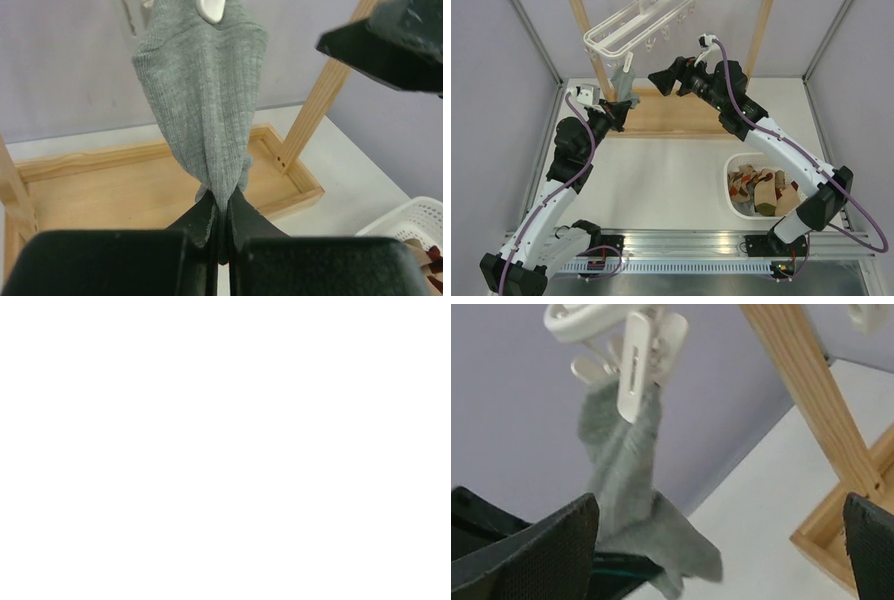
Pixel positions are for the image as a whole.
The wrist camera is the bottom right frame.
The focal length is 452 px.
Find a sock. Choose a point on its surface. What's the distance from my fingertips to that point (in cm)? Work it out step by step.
Where the fingertips would meet: at (719, 504), depth ≈ 14.9 cm
Sock: at (630, 476), depth ≈ 22.1 cm
Ahead = object depth - fingertip depth = 22.1 - 14.9 = 7.2 cm
Right of the fingertips ≈ -4.4 cm
Down from the fingertips ≈ -0.3 cm
Total distance = √(ahead² + right² + down²) = √(7.2² + (-4.4)² + (-0.3)²) = 8.4 cm
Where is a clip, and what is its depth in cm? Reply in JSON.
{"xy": [640, 366], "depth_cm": 20.0}
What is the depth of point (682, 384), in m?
0.767
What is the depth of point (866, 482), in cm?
58.0
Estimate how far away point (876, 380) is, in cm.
76.4
